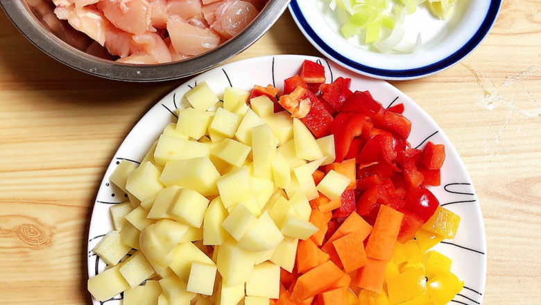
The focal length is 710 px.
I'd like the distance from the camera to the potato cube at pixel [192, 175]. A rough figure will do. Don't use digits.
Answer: four hundred thirty-five millimetres
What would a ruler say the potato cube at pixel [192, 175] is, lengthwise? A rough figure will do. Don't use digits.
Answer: thirty-four millimetres
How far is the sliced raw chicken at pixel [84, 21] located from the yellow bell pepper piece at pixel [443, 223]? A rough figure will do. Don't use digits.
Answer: two hundred sixty-six millimetres
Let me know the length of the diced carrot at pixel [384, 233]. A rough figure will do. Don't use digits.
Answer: thirty-five millimetres
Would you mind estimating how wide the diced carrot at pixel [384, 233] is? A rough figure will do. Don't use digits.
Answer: seventeen millimetres
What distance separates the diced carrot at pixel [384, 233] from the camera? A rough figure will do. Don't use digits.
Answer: four hundred sixty-one millimetres
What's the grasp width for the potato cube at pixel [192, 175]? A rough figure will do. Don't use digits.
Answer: nineteen millimetres
